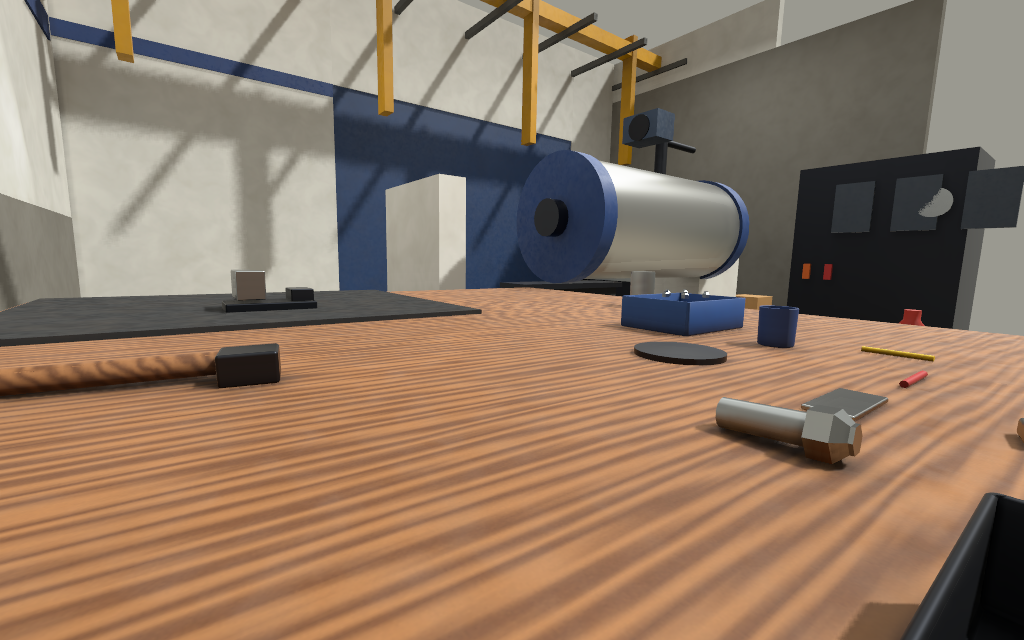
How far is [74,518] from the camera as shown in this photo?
0.322 meters

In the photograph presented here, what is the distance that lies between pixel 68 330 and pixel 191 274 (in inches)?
225.77

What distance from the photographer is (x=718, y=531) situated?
320mm

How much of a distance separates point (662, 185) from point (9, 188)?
15.312ft

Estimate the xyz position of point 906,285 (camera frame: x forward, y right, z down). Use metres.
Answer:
(5.235, 4.619, -0.404)

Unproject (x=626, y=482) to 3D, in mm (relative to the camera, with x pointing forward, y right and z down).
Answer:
(389, 100, 141)

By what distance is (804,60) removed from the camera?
6906 millimetres

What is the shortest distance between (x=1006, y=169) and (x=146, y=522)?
22.774ft

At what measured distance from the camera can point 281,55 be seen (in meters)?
6.059

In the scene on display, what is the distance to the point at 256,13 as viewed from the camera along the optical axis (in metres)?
5.836

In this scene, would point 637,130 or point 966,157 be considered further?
point 637,130

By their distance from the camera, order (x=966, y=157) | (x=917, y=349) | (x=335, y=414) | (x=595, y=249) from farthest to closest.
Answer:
1. (x=966, y=157)
2. (x=595, y=249)
3. (x=917, y=349)
4. (x=335, y=414)

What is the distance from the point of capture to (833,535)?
0.318 m

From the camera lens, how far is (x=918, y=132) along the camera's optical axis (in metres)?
5.915

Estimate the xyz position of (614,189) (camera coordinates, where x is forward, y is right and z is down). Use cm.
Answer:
(285.7, 65.5, -83.4)

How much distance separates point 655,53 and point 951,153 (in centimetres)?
574.2

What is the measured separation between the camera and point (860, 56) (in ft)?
20.838

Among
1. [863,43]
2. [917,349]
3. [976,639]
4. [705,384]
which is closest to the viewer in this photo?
[976,639]

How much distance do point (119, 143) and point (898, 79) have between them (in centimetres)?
989.7

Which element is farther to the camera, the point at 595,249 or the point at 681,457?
the point at 595,249

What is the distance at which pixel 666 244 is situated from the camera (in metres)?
3.299

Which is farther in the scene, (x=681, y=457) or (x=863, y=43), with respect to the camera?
(x=863, y=43)

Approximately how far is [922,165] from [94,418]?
709.4 centimetres
